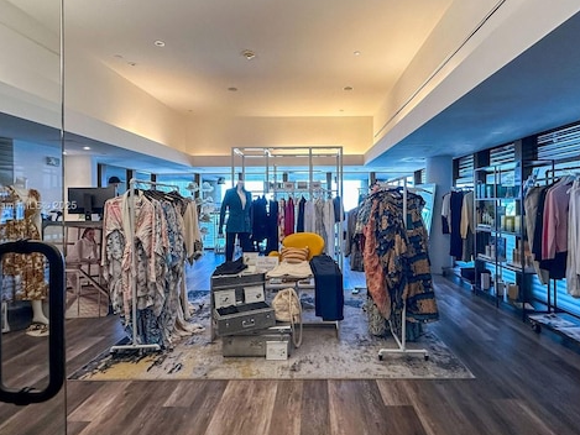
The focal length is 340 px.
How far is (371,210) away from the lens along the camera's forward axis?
3.37 m

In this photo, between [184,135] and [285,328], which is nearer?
[285,328]

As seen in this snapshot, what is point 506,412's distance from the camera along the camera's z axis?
2.36 metres

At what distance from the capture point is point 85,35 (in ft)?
14.5

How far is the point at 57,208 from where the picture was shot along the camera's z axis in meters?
2.02

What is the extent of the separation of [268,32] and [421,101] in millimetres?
2055

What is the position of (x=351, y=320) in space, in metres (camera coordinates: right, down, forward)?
(0.81, 1.32, 4.31)

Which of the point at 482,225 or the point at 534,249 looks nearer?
the point at 534,249

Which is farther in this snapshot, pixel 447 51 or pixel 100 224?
pixel 100 224

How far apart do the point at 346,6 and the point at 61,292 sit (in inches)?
145

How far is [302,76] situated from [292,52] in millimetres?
921

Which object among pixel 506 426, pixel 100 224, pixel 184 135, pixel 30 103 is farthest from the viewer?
pixel 184 135

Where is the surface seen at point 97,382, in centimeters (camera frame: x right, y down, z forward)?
(-162, 140, 305)

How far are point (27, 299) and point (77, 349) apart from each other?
2367 millimetres

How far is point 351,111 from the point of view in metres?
7.81

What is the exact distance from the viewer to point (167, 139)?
7.69 m

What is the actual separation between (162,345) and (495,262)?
174 inches

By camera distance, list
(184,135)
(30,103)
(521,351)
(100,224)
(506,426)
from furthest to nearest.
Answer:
(184,135), (100,224), (521,351), (30,103), (506,426)

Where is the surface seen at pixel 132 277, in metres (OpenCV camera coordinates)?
(-1.53, 0.58, 3.47)

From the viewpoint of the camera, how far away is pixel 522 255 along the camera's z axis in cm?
389

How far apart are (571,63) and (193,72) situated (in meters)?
5.12

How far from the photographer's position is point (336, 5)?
3.49 m

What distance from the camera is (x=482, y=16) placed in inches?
108
